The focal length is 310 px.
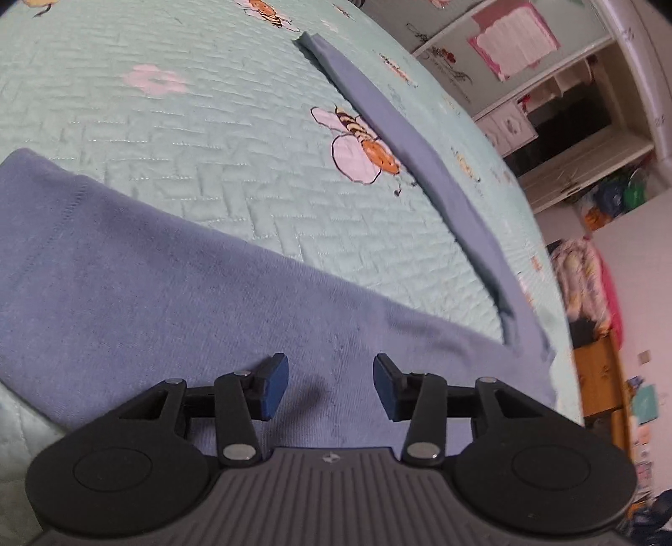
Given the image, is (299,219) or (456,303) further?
(456,303)

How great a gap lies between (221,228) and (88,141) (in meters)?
0.11

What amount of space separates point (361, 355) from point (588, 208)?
127.97 inches

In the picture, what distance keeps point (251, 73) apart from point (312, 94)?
0.09 metres

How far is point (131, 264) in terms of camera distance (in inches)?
5.09

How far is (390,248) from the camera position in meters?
0.29

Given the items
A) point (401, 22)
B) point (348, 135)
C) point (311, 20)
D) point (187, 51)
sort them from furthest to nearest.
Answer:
1. point (401, 22)
2. point (311, 20)
3. point (348, 135)
4. point (187, 51)

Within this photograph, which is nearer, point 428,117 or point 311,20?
point 311,20

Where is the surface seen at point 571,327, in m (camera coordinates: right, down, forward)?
(1.363, 0.241, 1.373)

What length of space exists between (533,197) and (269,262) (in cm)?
321.7

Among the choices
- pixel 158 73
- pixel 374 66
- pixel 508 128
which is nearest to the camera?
pixel 158 73

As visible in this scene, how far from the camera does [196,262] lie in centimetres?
15.2

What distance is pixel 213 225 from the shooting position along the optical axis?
0.17 meters

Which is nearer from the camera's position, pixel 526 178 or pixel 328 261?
pixel 328 261

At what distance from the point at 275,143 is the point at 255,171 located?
1.81 inches

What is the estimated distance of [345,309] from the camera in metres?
0.21

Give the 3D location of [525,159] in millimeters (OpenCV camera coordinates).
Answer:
(2584, -1667, 3325)

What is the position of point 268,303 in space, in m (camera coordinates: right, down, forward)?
(-0.035, 0.011, 0.173)

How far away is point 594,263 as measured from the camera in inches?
55.40

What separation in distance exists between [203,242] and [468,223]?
1.437 ft

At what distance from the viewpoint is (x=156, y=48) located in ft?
0.61

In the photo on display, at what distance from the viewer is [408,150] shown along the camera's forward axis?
41.1 centimetres

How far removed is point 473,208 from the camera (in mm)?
529
